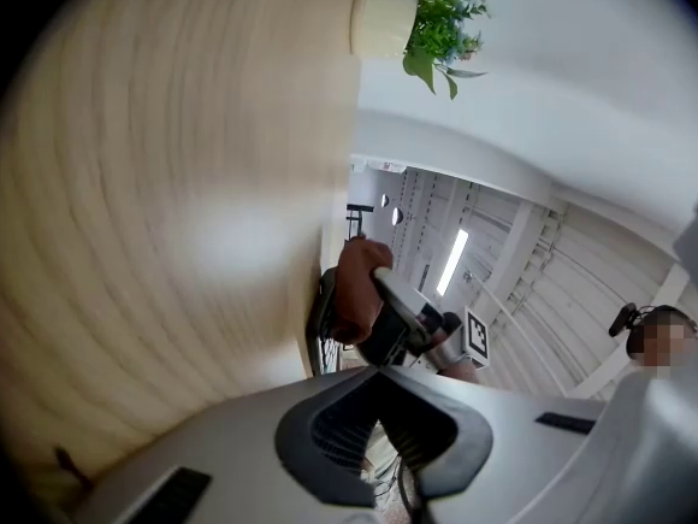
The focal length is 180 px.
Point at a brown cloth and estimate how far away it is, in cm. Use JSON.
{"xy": [356, 299], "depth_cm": 18.9}
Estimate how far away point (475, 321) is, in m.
0.217
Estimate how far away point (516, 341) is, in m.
2.028
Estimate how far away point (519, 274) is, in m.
2.029
